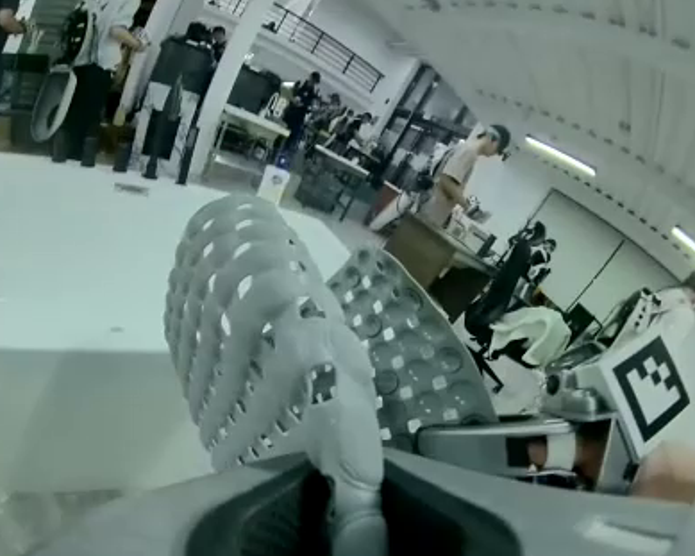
The depth at the surface at (224, 126) is 2.61 meters.
The distance between the lens and the surface at (590, 320) is 3.59 meters.
From the lens, the surface at (470, 447) is about 0.15 meters away.
Measured from the camera, the surface at (386, 215) is 2.27 meters away.
Comparing the surface at (252, 161) and the surface at (329, 201), the smaller distance from the camera belongs to the surface at (252, 161).
The surface at (502, 281) appears at a camera distance of 1.67 meters.
